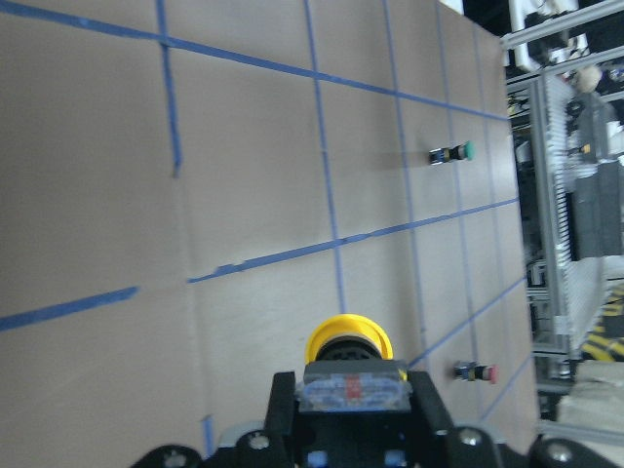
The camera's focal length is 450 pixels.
[request] Please tell me whether point (4,59) or point (441,370) is farther from the camera.
[reply] point (441,370)
[request] Please tell me whether point (215,322) or point (311,435) is farther from the camera.
[reply] point (215,322)
[request] Please tell me whether point (97,106) or point (249,365) is farther from the camera.
[reply] point (249,365)
[request] If I'm looking through this camera, how far away is point (187,418), in cm?
[reply] 43.8 cm
[request] I'm wondering how far point (97,106) is from point (311,435). Report lengths in cm.
[reply] 36.4 cm
